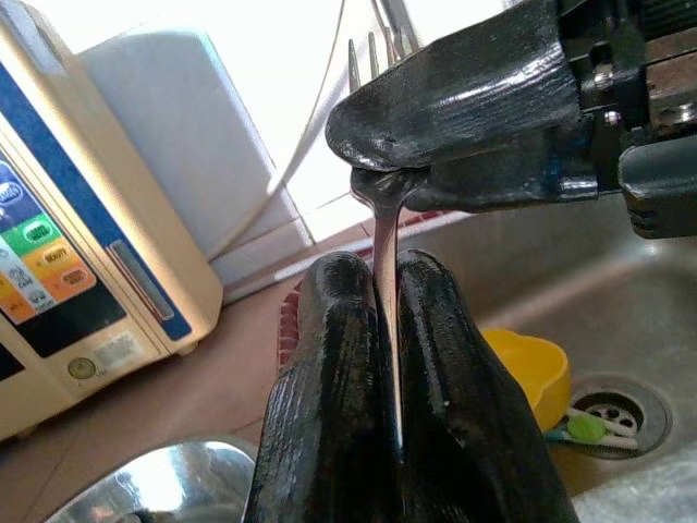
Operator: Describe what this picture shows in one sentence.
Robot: Black gripper fingers hold a metal fork beside a stainless steel sink, with a cream and blue appliance on the counter to the left.
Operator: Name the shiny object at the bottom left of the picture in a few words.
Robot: A round metal bowl or dish
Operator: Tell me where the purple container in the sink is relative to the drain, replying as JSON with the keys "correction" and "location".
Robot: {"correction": "The container in the sink is yellow, not purple.", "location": "just to the left of the drain"}
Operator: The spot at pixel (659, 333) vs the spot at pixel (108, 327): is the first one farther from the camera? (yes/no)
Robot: Yes
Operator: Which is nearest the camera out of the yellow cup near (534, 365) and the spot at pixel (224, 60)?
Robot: I'd say the yellow cup near (534, 365).
